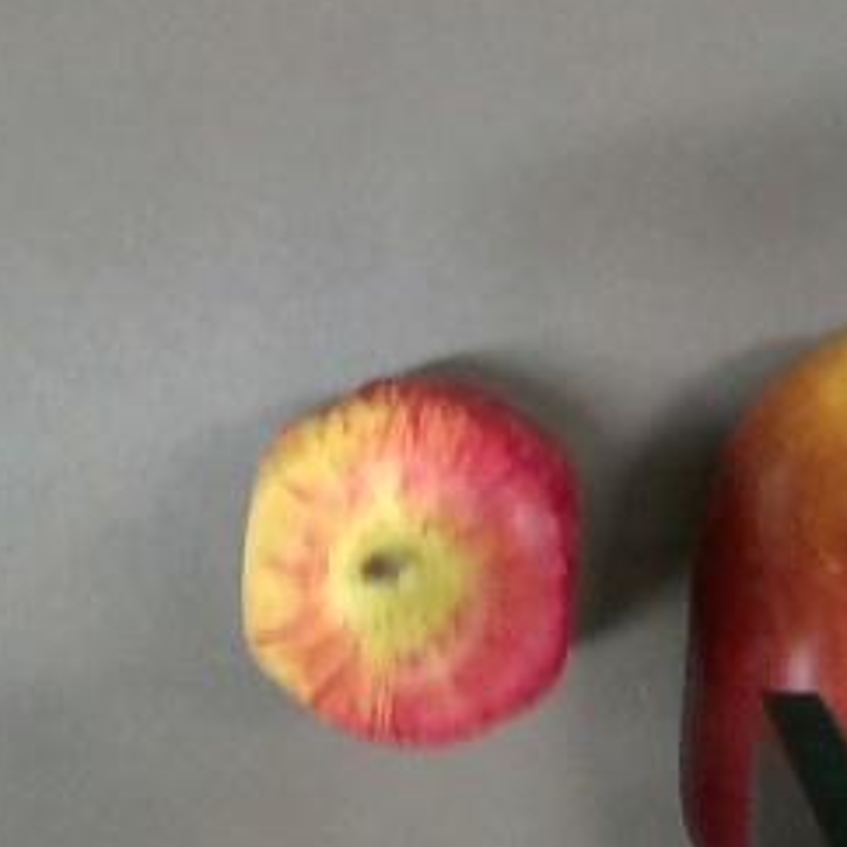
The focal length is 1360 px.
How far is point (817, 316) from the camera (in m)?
0.303
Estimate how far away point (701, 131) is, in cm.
30.8
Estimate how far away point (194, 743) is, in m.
0.317
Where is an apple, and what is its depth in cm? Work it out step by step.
Location: (407, 554)
Edge pixels: (397, 740), (420, 376)
Span in pixels = sqrt((420 - 397)**2 + (740 - 376)**2) = 365 px
True span ~ 6.8 cm
Distance = focal length * true span / span in pixels = 1360 * 6.8 / 365 = 25.3 cm
